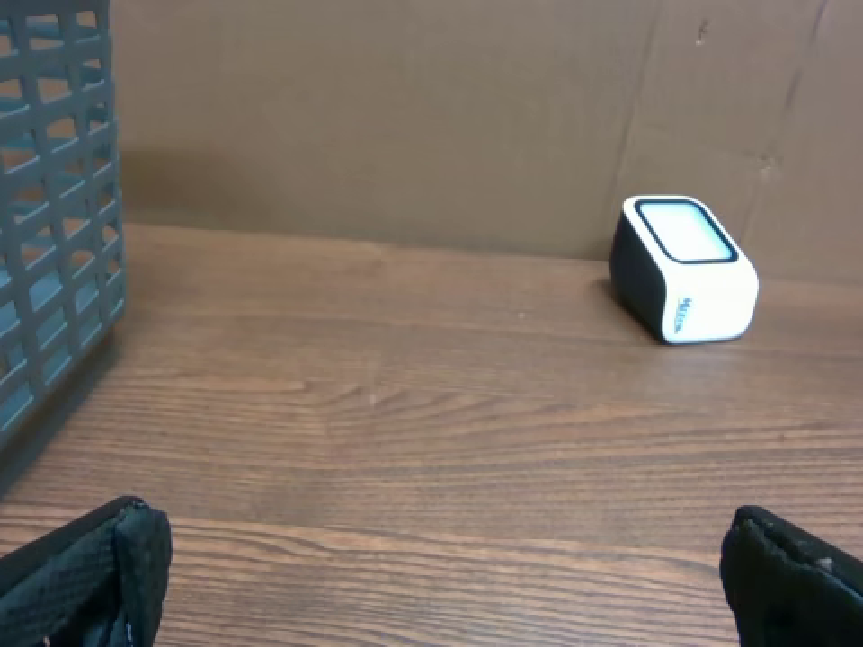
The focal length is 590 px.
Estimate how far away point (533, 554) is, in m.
0.29
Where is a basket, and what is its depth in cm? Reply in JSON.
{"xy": [26, 270], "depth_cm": 27.5}
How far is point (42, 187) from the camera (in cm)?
29.6
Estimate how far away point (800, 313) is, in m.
0.55
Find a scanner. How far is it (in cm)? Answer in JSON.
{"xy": [684, 270], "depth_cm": 46.4}
